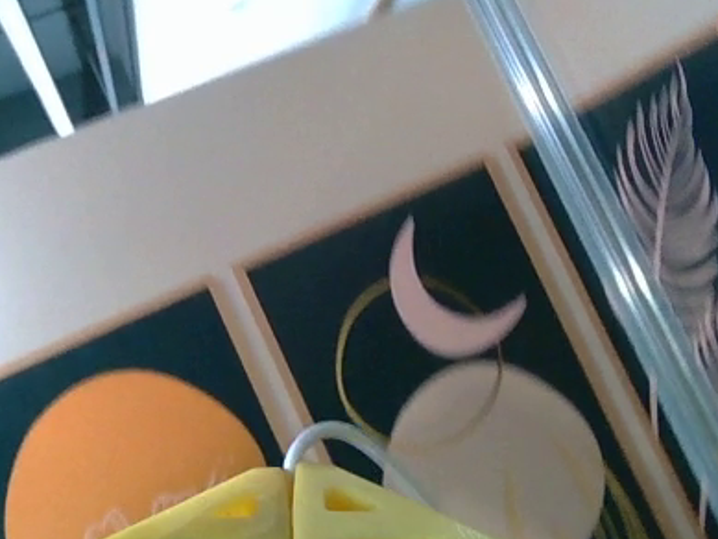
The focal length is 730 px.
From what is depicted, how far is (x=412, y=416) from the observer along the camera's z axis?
0.811m

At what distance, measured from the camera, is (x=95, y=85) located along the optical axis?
4.792 meters

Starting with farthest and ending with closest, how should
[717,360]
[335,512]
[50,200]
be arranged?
[717,360] → [50,200] → [335,512]

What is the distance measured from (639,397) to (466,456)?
21.9 centimetres

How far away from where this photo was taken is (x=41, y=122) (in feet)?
14.773

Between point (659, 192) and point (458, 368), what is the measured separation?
280mm

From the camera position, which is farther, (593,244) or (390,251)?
(593,244)

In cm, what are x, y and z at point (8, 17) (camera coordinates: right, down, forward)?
(-119.6, -86.2, 233.3)

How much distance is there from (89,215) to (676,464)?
713 mm

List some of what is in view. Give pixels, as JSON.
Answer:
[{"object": "thin white wire", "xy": [318, 436]}]

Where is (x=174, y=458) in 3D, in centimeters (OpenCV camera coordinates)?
(-18.9, 19.4, 73.7)

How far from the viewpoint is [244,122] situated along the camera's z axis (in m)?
0.784

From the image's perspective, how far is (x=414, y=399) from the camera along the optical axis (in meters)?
0.813

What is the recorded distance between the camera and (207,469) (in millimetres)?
746

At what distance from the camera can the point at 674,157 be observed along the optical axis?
75.7cm

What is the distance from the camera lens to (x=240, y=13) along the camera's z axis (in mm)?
3310

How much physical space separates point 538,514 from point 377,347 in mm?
255

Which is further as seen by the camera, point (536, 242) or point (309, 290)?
point (536, 242)
